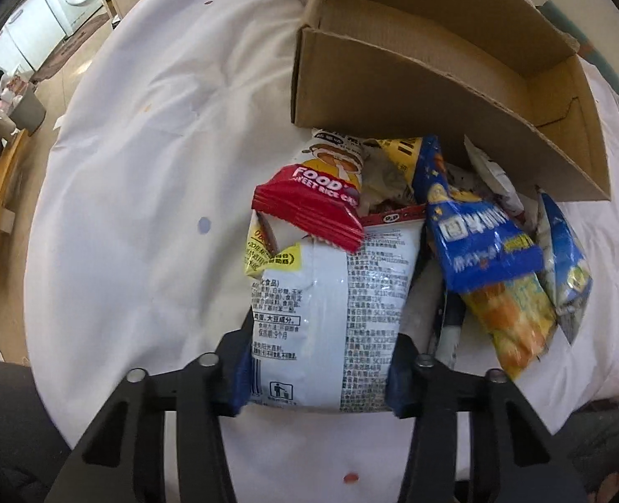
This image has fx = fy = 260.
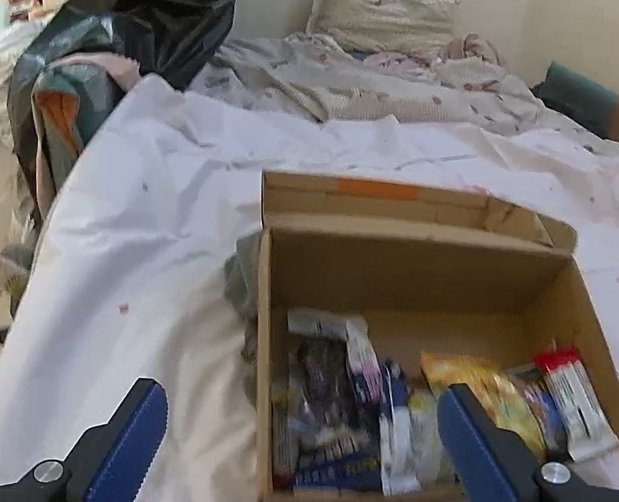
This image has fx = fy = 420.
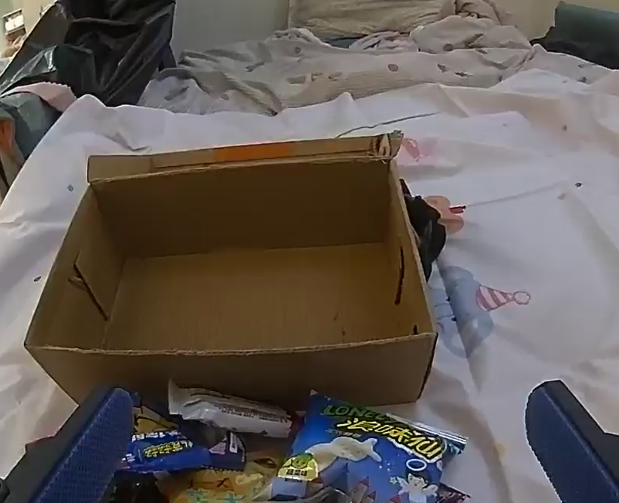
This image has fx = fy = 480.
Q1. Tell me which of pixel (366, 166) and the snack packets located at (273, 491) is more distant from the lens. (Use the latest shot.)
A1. pixel (366, 166)

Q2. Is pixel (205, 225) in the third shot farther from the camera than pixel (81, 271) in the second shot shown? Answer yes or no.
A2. yes

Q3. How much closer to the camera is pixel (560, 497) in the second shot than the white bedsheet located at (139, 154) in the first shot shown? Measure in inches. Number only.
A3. 3.0

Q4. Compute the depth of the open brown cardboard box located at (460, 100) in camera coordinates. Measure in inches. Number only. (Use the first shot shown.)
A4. 3.3

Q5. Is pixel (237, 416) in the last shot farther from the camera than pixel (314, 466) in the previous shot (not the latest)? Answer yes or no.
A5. yes

